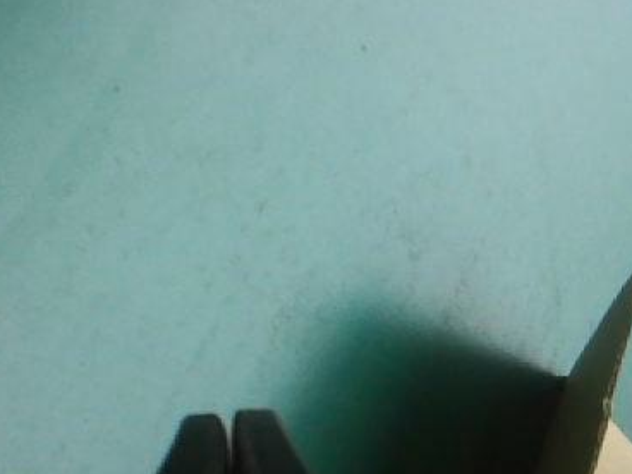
From the camera, how far is the spot at pixel (246,349)? (in millimetres) Digits only.
Answer: 247
I need the actual distance from the spot at pixel (531,52) to the spot at pixel (261,225), not the on-screen one. (in millimetres) Digits only.
Answer: 166
What's the range from the camera to the spot at pixel (586,275)? (in millimetres) Digits only.
Answer: 363
Which is the closer of the two, the spot at pixel (31,256) or the spot at pixel (471,224)?
Answer: spot at pixel (31,256)
Say how far the spot at pixel (471,224) is from the spot at pixel (586,275). (in millimetres) Digits only.
Answer: 70
